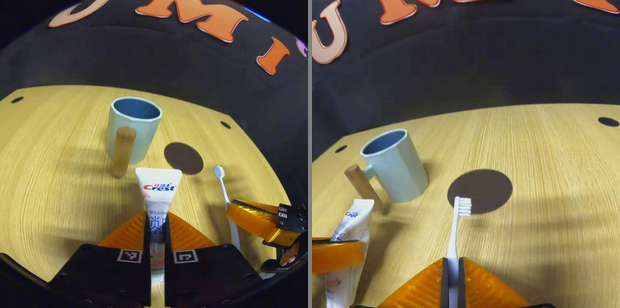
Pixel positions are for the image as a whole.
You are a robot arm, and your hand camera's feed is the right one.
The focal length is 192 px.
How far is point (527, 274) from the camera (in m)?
0.174
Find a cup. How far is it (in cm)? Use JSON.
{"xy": [395, 164], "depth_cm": 26.5}
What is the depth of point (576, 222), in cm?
20.2
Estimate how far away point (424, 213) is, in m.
0.289
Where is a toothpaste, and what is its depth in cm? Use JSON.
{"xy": [342, 289], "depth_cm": 15.7}
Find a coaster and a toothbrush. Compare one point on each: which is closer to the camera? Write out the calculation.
Coaster: pixel (480, 190), depth ≈ 29.9 cm
Toothbrush: pixel (453, 246), depth ≈ 15.3 cm
Comparison: 15.3 < 29.9
Closer: toothbrush
